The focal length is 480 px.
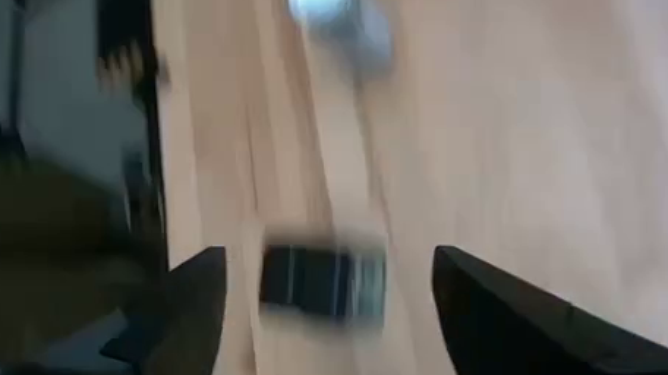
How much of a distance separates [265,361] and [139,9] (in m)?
0.442

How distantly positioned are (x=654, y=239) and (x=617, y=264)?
2.5cm

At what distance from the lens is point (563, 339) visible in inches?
2.67

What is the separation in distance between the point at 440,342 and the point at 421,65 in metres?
0.217

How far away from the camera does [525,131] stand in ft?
1.162

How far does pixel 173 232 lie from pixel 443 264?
41.7 centimetres

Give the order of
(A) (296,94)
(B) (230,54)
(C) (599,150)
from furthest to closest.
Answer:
(B) (230,54)
(A) (296,94)
(C) (599,150)

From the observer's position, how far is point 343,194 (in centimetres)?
40.4

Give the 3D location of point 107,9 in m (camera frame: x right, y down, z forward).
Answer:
(-0.298, -0.235, 0.591)

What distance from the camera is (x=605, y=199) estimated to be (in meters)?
0.327

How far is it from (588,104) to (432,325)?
18.9 cm

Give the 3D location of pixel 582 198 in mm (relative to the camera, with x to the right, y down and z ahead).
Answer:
(164, 7, 332)

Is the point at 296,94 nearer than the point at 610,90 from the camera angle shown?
No

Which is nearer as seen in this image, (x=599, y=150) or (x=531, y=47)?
(x=599, y=150)

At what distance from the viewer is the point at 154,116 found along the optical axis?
0.516m

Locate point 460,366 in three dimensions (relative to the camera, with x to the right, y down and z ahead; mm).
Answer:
(24, 35, 96)

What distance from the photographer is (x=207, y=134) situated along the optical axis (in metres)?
0.479

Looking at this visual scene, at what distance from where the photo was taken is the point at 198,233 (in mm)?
461

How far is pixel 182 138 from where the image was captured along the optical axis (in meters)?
0.493

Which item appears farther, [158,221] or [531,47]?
[158,221]

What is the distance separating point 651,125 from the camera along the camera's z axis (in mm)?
324

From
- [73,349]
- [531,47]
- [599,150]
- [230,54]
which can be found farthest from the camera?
[230,54]

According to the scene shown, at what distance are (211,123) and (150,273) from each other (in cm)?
17.2
